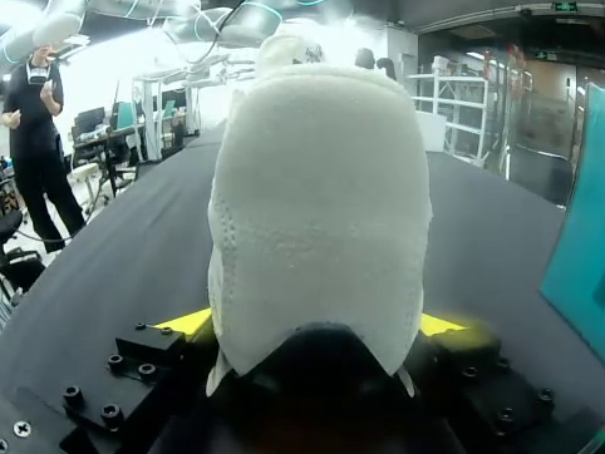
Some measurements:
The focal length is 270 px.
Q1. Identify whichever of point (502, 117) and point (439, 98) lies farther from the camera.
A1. Point (439, 98)

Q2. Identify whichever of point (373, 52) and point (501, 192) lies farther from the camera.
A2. Point (373, 52)

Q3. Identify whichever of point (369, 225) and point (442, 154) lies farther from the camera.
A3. Point (442, 154)

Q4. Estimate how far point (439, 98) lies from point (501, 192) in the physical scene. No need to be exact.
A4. Around 4.32 m

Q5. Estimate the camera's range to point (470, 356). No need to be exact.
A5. Around 0.06 m

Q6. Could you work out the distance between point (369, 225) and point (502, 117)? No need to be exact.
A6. Around 3.70 m

